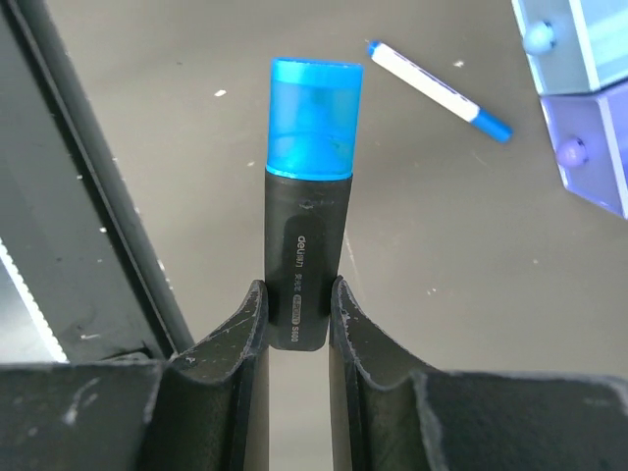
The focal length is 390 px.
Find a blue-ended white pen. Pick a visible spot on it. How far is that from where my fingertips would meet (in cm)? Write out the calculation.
Where the fingertips would meet: pixel (304, 291), depth ≈ 14.9 cm
Blue-ended white pen: pixel (385, 56), depth ≈ 27.9 cm
Forward = object depth - fingertip depth = 27.9 - 14.9 = 13.0 cm
Right of the fingertips ≈ 5.6 cm
Down from the fingertips ≈ -15.3 cm
Total distance = √(forward² + right² + down²) = √(13.0² + 5.6² + (-15.3)²) = 20.8 cm
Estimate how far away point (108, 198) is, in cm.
36.6
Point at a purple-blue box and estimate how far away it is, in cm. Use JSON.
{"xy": [587, 125], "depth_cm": 22.7}
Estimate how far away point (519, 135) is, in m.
0.29
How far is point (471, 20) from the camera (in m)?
0.27
